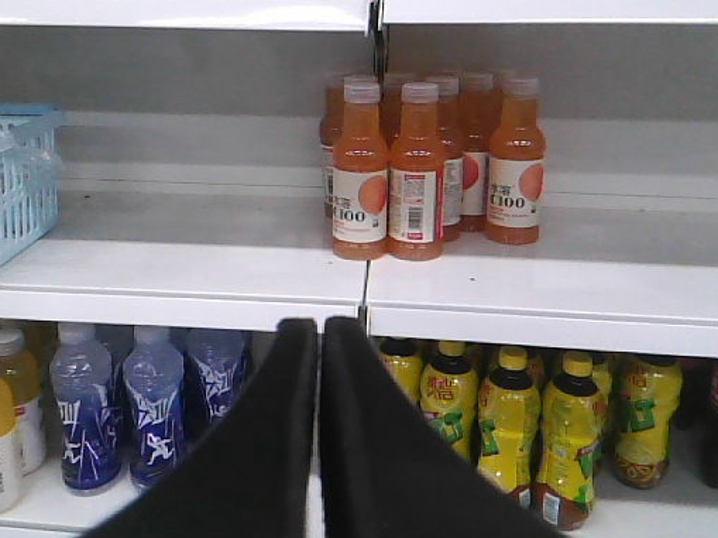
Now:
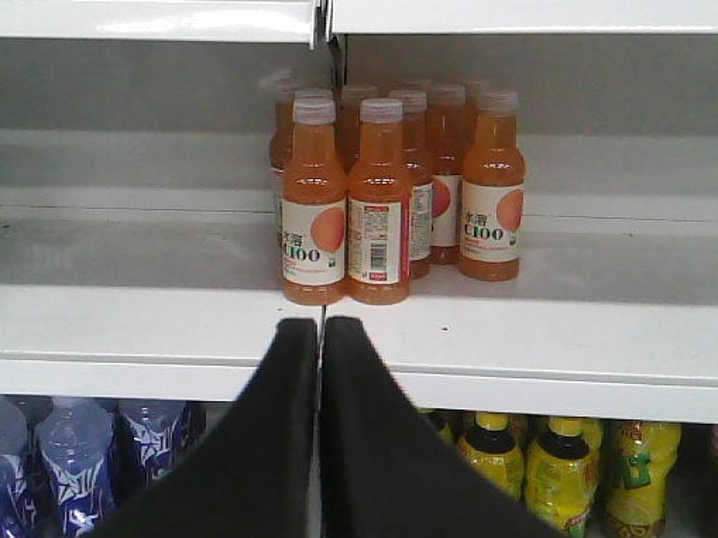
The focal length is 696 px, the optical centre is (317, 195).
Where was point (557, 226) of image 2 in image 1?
[576, 202]
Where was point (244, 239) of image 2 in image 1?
[296, 208]
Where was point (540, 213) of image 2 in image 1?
[560, 191]
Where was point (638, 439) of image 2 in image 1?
[643, 386]
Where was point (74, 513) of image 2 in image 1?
[151, 436]
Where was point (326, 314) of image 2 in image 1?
[370, 267]
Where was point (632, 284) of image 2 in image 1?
[640, 249]
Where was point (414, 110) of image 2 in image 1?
[448, 94]
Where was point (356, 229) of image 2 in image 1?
[396, 195]
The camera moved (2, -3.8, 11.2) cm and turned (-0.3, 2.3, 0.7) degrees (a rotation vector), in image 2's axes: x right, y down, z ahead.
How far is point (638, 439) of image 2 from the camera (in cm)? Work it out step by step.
Match in image 1: (643, 386)
Lens distortion: small
Corrected for the turn = (643, 386) rotated by (0.3, -2.3, -0.7) degrees = (611, 375)
Shift in y = 375 - 439 = -64 px
Pixels from centre = 375 - 195 = 180 px
Depth = (focal length × move down - pixels from centre × move ahead) / shift = (696 × (-3.8) - 180 × 11.2) / (-64) = (-2644.8 - 2016) / (-64) = -4660.8 / (-64) = 72.8 cm
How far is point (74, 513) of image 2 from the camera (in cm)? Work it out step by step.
Match in image 1: (151, 436)
Lens distortion: small
Corrected for the turn = (151, 436) rotated by (0.3, -2.3, -0.7) degrees = (124, 437)
Shift in y = 437 - 513 = -76 px
Pixels from centre = 437 - 195 = 242 px
Depth = (focal length × move down - pixels from centre × move ahead) / shift = (696 × (-3.8) - 242 × 11.2) / (-76) = (-2644.8 - 2710.4) / (-76) = -5355.2 / (-76) = 70.5 cm
